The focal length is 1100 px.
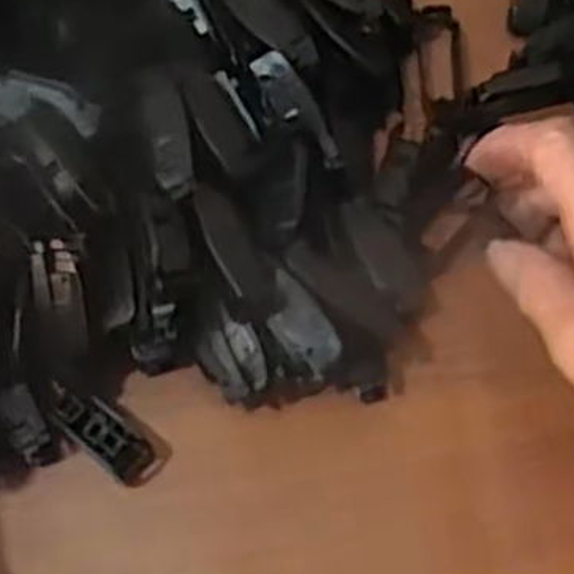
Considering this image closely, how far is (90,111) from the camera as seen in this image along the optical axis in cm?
38.6

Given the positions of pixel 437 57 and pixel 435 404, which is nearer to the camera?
pixel 435 404

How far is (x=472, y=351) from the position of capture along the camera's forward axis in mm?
405

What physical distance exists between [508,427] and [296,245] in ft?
0.33

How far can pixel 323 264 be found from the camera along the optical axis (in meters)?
0.38

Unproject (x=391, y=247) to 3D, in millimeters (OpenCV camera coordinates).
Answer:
(38, -14, 405)

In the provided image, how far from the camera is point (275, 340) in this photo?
37.8 cm

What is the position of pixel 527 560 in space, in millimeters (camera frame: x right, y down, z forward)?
(82, 93, 367)

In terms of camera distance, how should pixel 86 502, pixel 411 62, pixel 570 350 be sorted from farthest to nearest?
pixel 411 62 > pixel 86 502 > pixel 570 350

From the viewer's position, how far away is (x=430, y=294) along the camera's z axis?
417 mm

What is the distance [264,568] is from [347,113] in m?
0.17

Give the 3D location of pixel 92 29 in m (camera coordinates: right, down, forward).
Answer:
(-0.068, -0.090, 0.398)

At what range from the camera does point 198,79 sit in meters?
0.40

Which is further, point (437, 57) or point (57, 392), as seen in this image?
point (437, 57)

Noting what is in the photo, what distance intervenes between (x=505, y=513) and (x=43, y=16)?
0.24 metres

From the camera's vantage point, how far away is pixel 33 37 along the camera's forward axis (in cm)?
39.4

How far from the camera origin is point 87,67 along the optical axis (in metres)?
0.39

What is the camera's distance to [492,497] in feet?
1.24

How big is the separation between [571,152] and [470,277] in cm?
7.8

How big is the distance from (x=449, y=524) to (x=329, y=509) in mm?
42

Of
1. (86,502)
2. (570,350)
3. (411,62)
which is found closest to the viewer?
(570,350)

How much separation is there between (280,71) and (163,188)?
0.233 feet

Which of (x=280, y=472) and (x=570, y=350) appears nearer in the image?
(x=570, y=350)
